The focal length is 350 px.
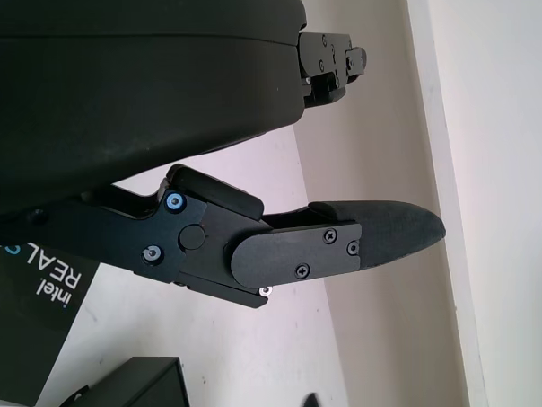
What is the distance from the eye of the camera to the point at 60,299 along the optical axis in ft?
0.402

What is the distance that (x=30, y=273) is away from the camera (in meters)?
0.114

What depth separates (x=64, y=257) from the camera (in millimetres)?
126

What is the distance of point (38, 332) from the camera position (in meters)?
0.113

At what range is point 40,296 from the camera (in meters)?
0.116

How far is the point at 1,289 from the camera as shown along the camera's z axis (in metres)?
0.105
